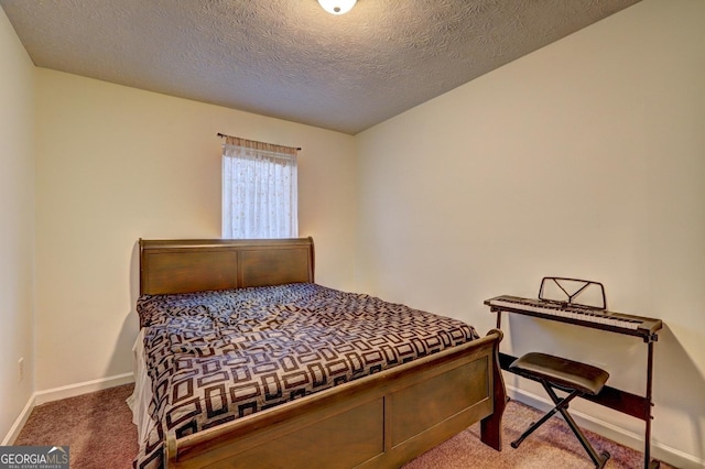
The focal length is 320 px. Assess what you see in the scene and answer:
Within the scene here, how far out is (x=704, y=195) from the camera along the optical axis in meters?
1.70

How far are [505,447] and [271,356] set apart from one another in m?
1.58

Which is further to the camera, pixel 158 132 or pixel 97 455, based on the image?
pixel 158 132

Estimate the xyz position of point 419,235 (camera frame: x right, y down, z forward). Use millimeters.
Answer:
(693, 6, 3381)

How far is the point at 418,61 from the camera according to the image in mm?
2479

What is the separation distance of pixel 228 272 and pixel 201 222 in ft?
1.86

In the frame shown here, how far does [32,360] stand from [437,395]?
3.01 m

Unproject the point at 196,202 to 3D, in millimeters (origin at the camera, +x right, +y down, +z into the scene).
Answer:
(-1553, -324, 3238)

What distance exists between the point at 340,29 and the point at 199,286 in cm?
253

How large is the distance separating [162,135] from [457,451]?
11.4 ft

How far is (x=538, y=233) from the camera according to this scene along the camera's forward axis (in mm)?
2396

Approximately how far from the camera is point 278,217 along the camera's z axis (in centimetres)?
361

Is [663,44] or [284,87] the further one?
[284,87]

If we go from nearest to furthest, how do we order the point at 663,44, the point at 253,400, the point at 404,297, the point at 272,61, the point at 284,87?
the point at 253,400
the point at 663,44
the point at 272,61
the point at 284,87
the point at 404,297

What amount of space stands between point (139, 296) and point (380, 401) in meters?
2.51

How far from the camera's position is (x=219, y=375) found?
50.1 inches

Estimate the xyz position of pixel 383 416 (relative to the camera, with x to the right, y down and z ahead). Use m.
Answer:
(0.14, 0.83, 1.49)

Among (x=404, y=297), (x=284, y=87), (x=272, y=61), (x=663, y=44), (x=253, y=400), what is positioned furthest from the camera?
(x=404, y=297)

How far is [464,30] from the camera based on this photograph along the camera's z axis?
2117mm

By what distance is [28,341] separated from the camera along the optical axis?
7.87ft

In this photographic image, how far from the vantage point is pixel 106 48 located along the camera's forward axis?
2.29 m

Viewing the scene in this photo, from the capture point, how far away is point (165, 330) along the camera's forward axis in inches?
73.3

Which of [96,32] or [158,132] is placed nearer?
[96,32]
